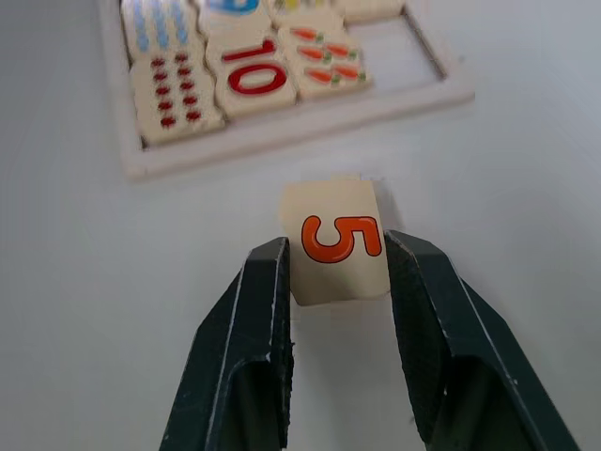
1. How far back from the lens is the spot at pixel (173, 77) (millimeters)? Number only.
131
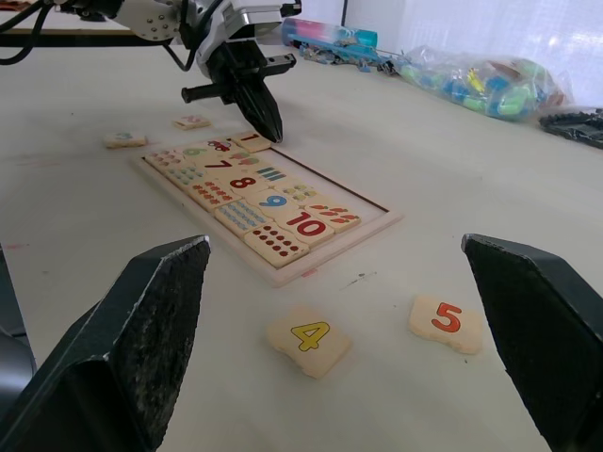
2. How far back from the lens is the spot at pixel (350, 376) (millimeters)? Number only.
171
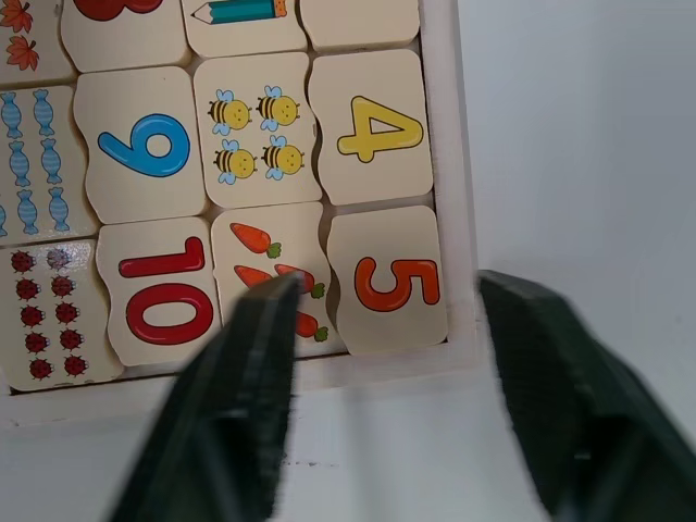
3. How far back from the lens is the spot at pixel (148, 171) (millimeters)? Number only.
101
